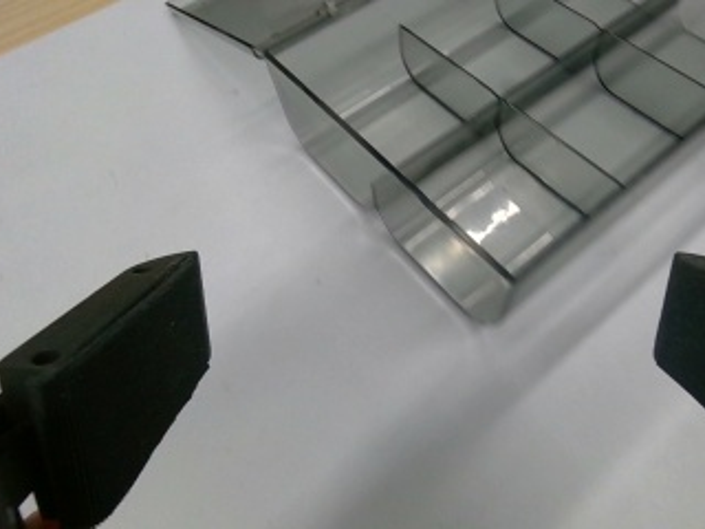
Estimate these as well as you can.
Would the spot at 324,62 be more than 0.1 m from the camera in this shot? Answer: Yes
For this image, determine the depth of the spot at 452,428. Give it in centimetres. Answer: 14.5 cm
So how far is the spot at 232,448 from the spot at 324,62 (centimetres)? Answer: 15.0 cm
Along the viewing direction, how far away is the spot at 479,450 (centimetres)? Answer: 14.0 cm
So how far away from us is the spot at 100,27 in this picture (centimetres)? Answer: 26.5 cm
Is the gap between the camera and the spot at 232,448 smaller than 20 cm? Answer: Yes
